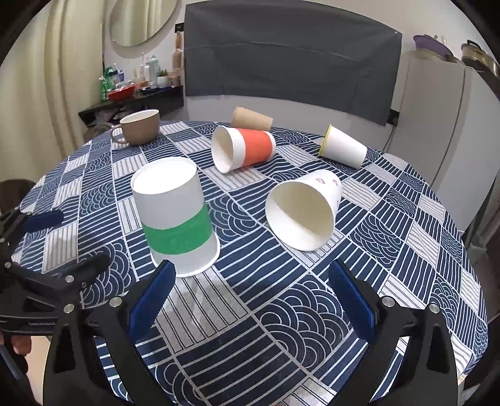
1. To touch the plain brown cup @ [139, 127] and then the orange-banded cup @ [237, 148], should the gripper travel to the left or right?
right
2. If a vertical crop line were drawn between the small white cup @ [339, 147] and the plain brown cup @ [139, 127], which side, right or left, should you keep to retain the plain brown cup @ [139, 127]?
left
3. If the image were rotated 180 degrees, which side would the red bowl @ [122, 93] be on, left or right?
right
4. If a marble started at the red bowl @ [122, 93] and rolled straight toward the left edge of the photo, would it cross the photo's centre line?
no
